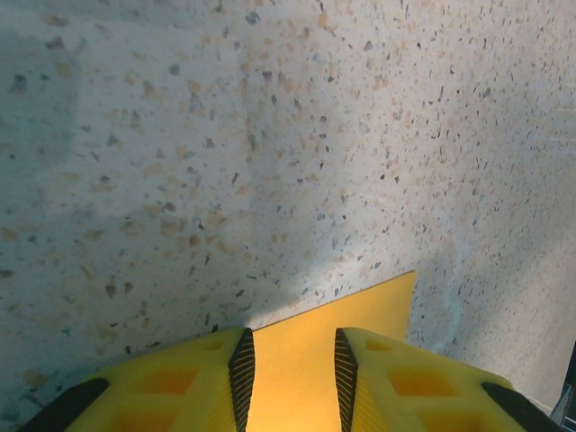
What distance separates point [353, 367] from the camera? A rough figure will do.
I'd say 3 inches.
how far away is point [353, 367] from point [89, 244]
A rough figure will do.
About 2 inches.
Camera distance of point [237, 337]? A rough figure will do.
3 inches from the camera.
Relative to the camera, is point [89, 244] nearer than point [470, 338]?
Yes.
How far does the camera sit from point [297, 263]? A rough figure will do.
Somewhere near 4 inches.
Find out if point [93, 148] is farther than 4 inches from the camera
No.
